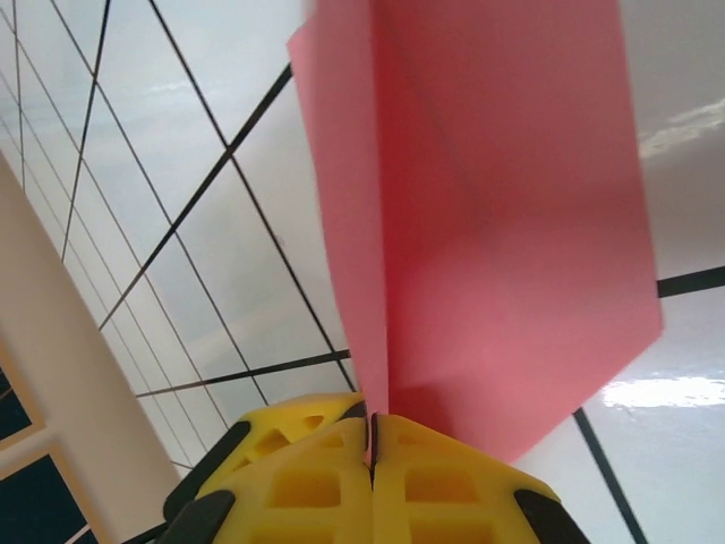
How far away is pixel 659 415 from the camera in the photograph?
4.18 inches

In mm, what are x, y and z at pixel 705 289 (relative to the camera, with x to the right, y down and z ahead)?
(69, 3, 89)

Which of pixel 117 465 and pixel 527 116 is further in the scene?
pixel 117 465

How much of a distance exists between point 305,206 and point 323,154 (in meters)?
0.027

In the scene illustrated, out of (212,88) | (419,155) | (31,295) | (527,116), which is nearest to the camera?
(527,116)

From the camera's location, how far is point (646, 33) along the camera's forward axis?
0.263 feet

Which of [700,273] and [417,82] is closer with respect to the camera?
[700,273]

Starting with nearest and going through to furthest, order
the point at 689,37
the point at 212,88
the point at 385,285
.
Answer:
the point at 689,37 < the point at 385,285 < the point at 212,88

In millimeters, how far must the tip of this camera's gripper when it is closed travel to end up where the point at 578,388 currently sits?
61

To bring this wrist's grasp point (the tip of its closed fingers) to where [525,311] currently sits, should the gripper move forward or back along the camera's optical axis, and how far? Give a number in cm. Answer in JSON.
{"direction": "forward", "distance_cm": 2.6}

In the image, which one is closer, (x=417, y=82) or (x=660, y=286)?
(x=660, y=286)

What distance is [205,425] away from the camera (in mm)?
404

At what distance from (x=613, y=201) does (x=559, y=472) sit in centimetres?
8.6

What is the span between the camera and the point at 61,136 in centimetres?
36.1

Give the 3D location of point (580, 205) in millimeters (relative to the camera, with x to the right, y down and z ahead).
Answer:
(49, -16, 100)

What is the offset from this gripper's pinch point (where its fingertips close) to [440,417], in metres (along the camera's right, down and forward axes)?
(0.025, 0.015, 0.063)

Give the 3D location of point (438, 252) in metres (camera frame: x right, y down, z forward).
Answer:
(0.022, -0.007, 0.130)

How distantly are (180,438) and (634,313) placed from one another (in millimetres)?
508

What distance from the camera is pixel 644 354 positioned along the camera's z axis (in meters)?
0.103

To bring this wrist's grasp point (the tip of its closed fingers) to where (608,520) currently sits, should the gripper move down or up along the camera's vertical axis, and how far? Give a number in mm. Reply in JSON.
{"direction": "down", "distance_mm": 37}

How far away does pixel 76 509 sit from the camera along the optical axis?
1.851ft

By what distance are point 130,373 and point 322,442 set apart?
0.566 m

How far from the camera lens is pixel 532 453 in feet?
0.458

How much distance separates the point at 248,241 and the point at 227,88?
2.69 inches

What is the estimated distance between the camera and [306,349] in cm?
21.5

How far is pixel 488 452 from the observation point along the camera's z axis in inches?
5.78

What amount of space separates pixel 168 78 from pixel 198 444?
368mm
